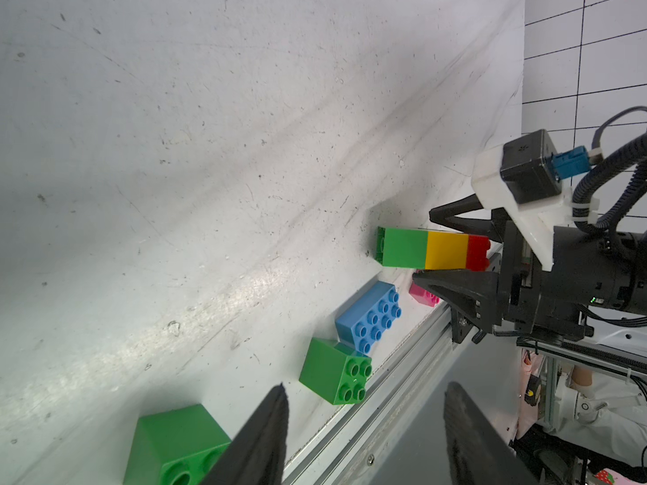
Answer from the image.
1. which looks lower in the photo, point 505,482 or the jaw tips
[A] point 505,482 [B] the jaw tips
[A] point 505,482
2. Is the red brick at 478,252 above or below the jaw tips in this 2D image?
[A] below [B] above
[B] above
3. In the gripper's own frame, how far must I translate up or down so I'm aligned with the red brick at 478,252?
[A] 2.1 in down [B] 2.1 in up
[A] 2.1 in down
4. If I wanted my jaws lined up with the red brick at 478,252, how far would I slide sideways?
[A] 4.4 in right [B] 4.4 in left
[A] 4.4 in right
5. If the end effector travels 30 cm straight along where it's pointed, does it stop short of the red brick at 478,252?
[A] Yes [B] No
[B] No
